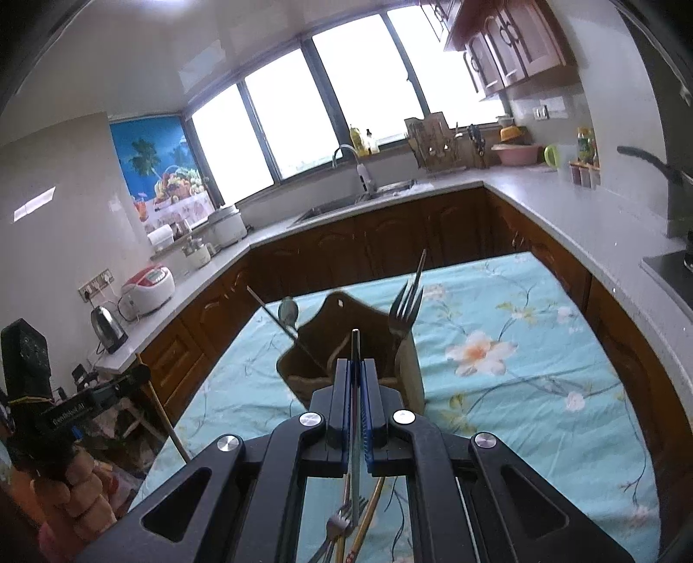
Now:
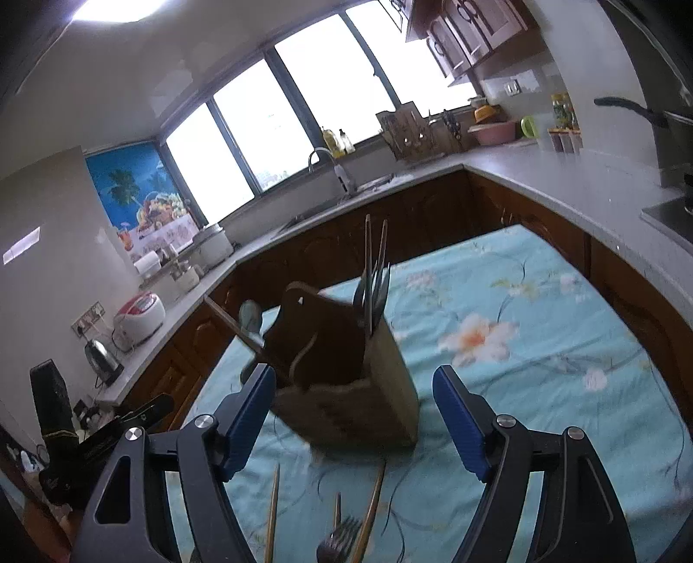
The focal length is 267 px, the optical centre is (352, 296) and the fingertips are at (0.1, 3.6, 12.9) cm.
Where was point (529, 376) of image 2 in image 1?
[520, 391]
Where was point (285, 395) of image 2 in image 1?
[318, 384]
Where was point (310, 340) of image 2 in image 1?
[344, 338]
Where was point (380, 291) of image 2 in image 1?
[412, 306]
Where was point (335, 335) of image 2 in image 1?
[366, 337]
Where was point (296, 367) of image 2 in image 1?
[333, 361]
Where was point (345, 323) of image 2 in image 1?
[373, 326]
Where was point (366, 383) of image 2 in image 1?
[394, 381]
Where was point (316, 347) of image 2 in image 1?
[348, 345]
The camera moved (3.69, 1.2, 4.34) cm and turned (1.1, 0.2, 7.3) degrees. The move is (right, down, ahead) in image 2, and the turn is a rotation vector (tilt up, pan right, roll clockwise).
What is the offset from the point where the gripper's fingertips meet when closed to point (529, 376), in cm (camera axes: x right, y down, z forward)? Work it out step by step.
In image 1: (520, 391)
Lens distortion: too large to triangulate
Depth by eye ≈ 23.5 cm
Right of the camera ≈ 19.4 cm
Down from the camera ≈ 8.7 cm
Offset = (right, down, depth) - fingertips = (19.4, 8.7, 23.5) - (0.1, 3.6, 12.9) = (19.3, 5.1, 10.6) cm
Is that point where the fingertips would close? no
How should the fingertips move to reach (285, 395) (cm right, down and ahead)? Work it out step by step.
In image 1: (318, 384)
Lens distortion: too large to triangulate
Depth by eye ≈ 23.1 cm
Right of the camera ≈ -6.2 cm
Down from the camera ≈ 9.2 cm
Offset = (right, down, depth) - fingertips = (-6.2, 9.2, 23.1) - (0.1, 3.6, 12.9) = (-6.3, 5.6, 10.2) cm
Is that point where the fingertips would close? no
